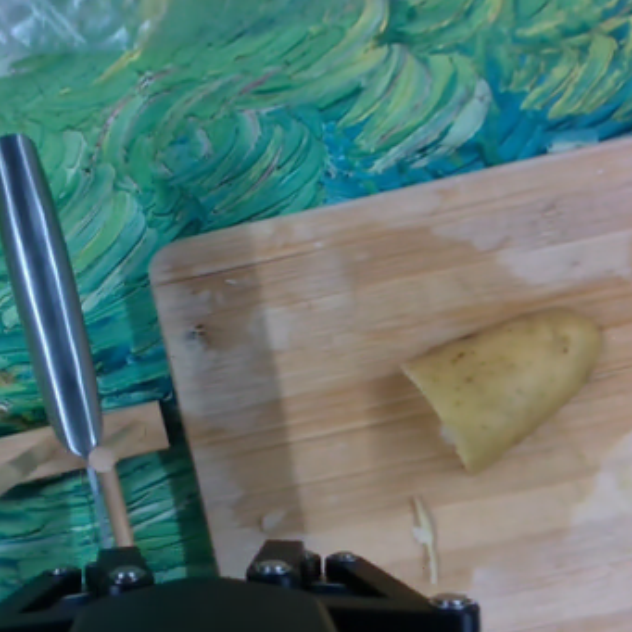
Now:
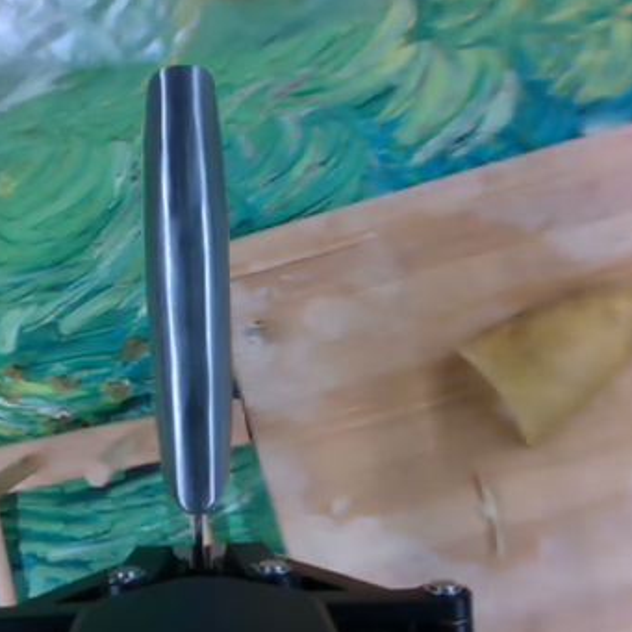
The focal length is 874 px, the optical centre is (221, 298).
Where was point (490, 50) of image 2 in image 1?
[463, 58]
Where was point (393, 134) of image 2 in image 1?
[355, 139]
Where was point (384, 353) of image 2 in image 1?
[327, 366]
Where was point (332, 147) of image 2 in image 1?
[292, 149]
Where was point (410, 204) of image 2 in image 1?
[364, 215]
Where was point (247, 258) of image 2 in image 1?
[190, 260]
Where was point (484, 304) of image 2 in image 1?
[433, 323]
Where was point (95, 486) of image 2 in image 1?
[30, 483]
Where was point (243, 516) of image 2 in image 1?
[179, 523]
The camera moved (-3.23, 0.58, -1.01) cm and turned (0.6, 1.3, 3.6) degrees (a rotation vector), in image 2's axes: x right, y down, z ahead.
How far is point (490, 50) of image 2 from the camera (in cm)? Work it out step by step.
Same point in image 1: (463, 58)
Lens distortion: too large to triangulate
Depth ≈ 40.1 cm
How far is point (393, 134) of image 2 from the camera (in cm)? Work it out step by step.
Same point in image 1: (355, 139)
Lens distortion: small
Without the rotation = (355, 139) rotated by (-0.6, -1.3, -3.6) degrees = (325, 141)
Shift in x = 325 - 393 = -68 px
Pixels from centre = 325 - 221 = 104 px
Depth = (focal length * move right - pixels from centre * move ahead) / shift = (874 * (-3.23) - 104 * (-1.01)) / (-68) = (-2823.02 - (-105.04)) / (-68) = -2717.98 / (-68) = 40.0 cm
